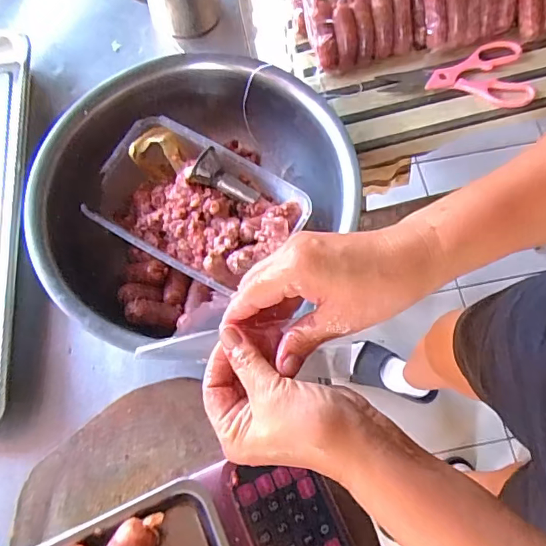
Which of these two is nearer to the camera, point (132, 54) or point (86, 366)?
point (86, 366)

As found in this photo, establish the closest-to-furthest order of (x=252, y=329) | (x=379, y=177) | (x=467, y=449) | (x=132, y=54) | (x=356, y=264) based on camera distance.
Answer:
1. (x=356, y=264)
2. (x=252, y=329)
3. (x=379, y=177)
4. (x=132, y=54)
5. (x=467, y=449)

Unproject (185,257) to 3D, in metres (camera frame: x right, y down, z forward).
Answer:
(-0.109, -0.019, 0.601)

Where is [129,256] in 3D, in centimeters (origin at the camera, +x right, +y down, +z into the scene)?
(-18.9, -2.2, 63.9)

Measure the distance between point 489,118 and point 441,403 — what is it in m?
0.758

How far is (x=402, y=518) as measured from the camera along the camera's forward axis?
0.894ft

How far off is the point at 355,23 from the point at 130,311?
18.10 inches

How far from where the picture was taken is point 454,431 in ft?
3.792

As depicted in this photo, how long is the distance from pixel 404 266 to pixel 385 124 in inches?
15.57

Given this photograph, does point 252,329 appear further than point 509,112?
No

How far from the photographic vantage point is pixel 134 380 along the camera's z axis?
23.84 inches

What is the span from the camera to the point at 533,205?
0.985ft

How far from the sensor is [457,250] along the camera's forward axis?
0.974 ft

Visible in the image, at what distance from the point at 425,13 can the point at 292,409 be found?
562 millimetres

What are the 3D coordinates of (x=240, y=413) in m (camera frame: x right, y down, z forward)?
(-0.021, 0.090, 0.312)

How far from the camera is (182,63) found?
61.4 cm

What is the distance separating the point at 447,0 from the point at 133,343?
57.1cm

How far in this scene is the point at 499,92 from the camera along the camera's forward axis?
2.083 ft

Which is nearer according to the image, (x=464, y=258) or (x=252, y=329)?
(x=464, y=258)

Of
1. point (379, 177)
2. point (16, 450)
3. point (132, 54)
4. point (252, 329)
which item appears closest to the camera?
point (252, 329)

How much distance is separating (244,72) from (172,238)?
229 millimetres

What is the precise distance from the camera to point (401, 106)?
2.107ft

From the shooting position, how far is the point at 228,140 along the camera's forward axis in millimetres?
686
